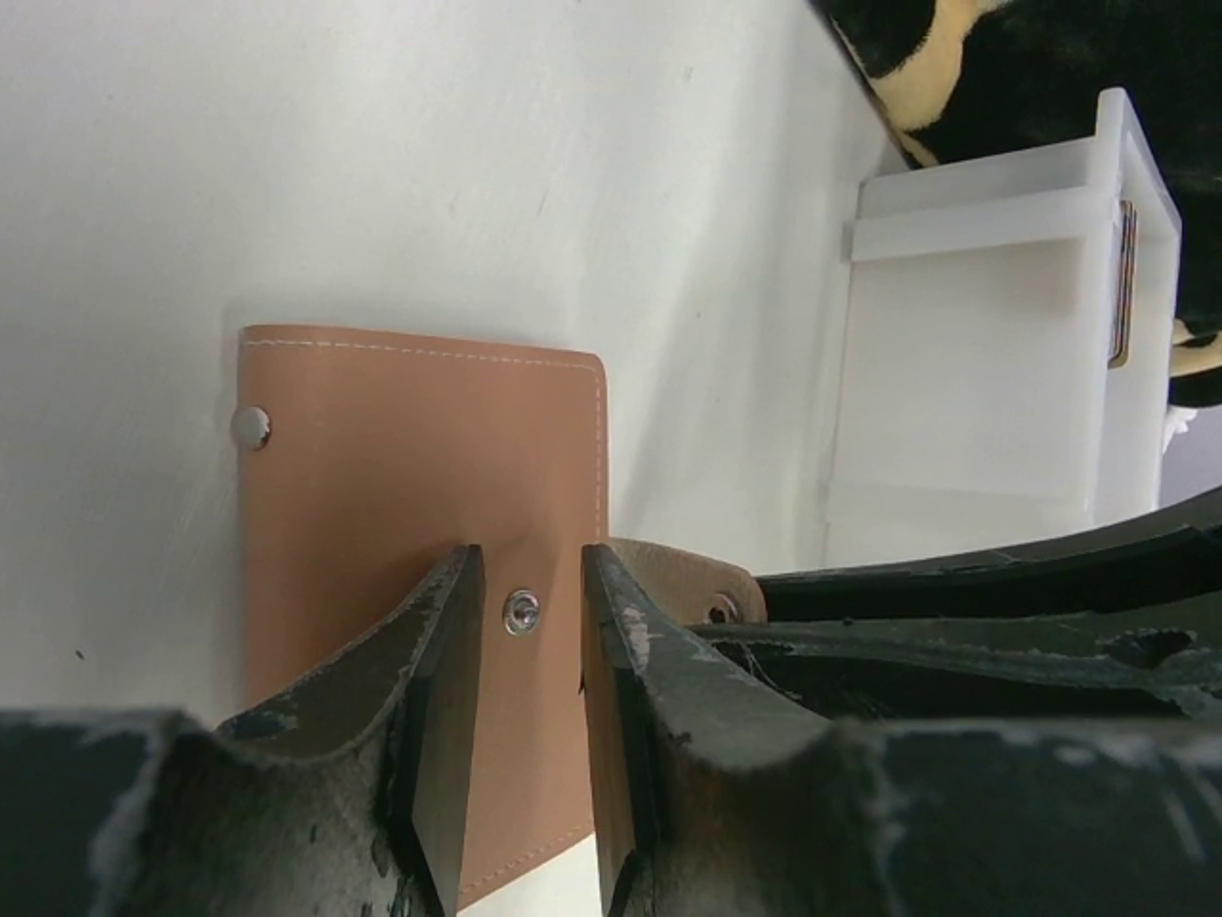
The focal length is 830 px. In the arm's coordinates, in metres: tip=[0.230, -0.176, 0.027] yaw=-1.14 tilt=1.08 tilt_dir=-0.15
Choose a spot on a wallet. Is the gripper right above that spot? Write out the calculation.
Wallet: at (422, 459)
Where the gripper would land: (500, 559)
Error right in the picture: about -0.017 m
Error up in the picture: about 0.020 m
Picture right, in the arm's axes = (cos(yaw), sin(yaw)) = (cos(-1.14), sin(-1.14)) = (0.418, -0.909)
Picture up, in the arm's axes = (-sin(yaw), cos(yaw)) = (0.909, 0.418)
Move = error right * picture right + error up * picture up = -0.017 * (0.418, -0.909) + 0.020 * (0.909, 0.418) = (0.011, 0.024) m
Target = tip + move = (0.230, -0.176) + (0.011, 0.024) = (0.241, -0.152) m
Length of the move = sqrt(0.011^2 + 0.024^2) = 0.026 m
Lined up (within 0.02 m)? 0.026 >= 0.02, so no
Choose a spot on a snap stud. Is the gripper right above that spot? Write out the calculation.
Snap stud: at (522, 612)
Where the gripper would land: (500, 559)
Error right in the picture: about 0.005 m
Error up in the picture: about -0.010 m
Picture right, in the arm's axes = (cos(yaw), sin(yaw)) = (cos(-1.14), sin(-1.14)) = (0.418, -0.909)
Picture up, in the arm's axes = (-sin(yaw), cos(yaw)) = (0.909, 0.418)
Move = error right * picture right + error up * picture up = 0.005 * (0.418, -0.909) + (-0.010) * (0.909, 0.418) = (-0.007, -0.009) m
Target = tip + move = (0.230, -0.176) + (-0.007, -0.009) = (0.223, -0.185) m
Length of the move = sqrt((-0.007)^2 + (-0.009)^2) = 0.011 m
Lined up (within 0.02 m)? 0.011 < 0.02, so yes
